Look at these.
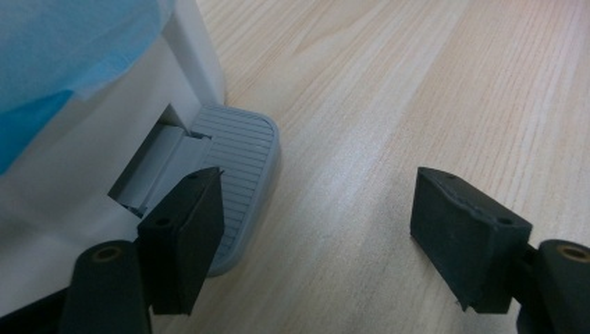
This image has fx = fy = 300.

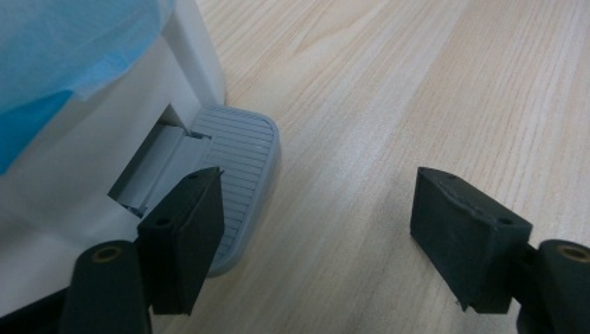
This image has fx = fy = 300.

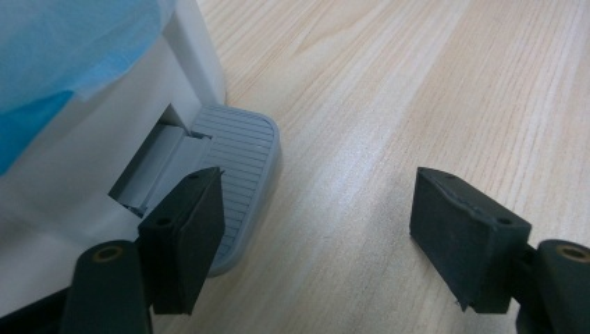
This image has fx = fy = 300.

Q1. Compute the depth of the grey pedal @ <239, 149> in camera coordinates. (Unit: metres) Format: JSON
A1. {"value_m": 0.128}

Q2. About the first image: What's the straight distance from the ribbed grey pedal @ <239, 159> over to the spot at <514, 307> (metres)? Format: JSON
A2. {"value_m": 0.102}

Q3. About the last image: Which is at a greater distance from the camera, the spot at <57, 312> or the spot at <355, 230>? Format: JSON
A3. {"value": "spot at <355, 230>"}

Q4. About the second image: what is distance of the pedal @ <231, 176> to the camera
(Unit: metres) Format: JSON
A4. {"value_m": 0.124}

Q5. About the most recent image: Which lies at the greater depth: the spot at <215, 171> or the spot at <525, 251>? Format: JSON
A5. {"value": "spot at <215, 171>"}

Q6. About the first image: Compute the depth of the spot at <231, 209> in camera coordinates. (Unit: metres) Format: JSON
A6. {"value_m": 0.118}

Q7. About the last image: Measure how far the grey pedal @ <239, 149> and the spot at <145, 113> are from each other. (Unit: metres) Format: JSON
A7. {"value_m": 0.039}

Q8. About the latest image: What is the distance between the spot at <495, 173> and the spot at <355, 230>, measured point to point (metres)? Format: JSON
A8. {"value_m": 0.060}

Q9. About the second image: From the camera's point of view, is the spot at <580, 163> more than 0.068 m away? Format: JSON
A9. {"value": true}

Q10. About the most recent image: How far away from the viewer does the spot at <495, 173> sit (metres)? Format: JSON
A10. {"value_m": 0.118}

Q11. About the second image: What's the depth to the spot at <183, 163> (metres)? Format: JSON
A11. {"value_m": 0.126}

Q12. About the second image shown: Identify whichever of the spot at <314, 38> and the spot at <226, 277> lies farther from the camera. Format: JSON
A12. {"value": "spot at <314, 38>"}

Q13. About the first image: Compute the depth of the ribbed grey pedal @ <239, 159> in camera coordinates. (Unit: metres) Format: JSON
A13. {"value_m": 0.126}

